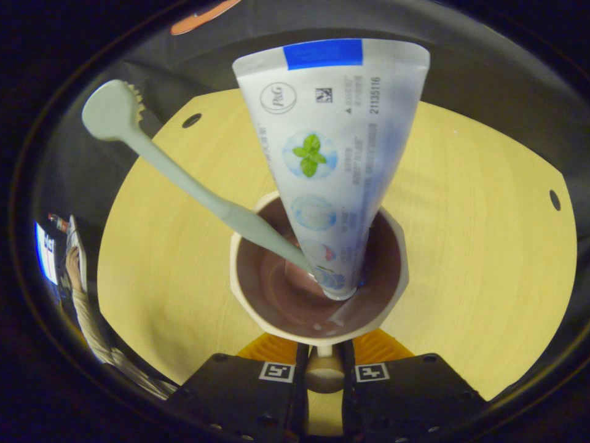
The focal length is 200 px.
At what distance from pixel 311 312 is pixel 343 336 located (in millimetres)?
31

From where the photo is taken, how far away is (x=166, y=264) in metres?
0.252

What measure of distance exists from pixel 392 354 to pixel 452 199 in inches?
9.26

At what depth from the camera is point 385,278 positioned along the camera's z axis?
81mm

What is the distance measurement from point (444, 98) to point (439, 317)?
42.1cm

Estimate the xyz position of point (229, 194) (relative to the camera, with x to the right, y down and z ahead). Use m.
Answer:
(-0.092, -0.043, 0.262)

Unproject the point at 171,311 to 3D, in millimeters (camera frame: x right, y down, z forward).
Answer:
(-196, 148, 228)

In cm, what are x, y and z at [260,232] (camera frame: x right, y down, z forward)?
(-1.5, 0.5, 8.5)

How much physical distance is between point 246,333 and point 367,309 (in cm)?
18.6

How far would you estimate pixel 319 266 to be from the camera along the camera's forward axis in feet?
0.274

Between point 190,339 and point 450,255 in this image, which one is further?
point 190,339

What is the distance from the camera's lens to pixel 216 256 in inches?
9.34

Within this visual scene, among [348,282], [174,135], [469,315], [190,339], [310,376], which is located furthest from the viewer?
[174,135]

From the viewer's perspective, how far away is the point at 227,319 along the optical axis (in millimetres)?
209

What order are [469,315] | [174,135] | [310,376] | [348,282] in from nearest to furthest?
[310,376] < [348,282] < [469,315] < [174,135]

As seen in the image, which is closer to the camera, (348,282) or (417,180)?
(348,282)

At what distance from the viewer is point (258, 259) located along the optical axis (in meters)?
0.101

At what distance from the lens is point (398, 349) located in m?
0.068

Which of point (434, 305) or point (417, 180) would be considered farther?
point (417, 180)

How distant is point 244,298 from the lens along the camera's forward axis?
80 millimetres

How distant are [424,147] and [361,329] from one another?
11.44 inches

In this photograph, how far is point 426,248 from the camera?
189 mm

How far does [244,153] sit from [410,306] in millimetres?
324
